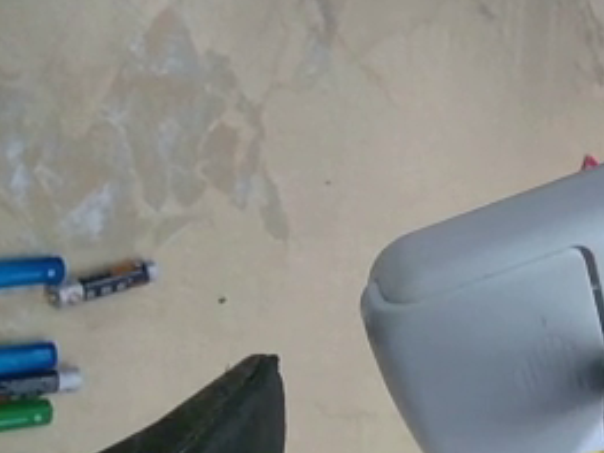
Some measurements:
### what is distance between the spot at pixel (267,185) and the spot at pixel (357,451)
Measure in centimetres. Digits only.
15.2

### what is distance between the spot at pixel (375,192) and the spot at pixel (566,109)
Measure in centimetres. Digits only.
17.9

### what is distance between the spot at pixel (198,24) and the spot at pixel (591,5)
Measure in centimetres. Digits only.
30.6

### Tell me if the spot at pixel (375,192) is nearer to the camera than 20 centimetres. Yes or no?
no

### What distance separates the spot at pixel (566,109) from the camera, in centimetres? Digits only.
57.3

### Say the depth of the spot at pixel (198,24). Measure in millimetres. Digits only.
396

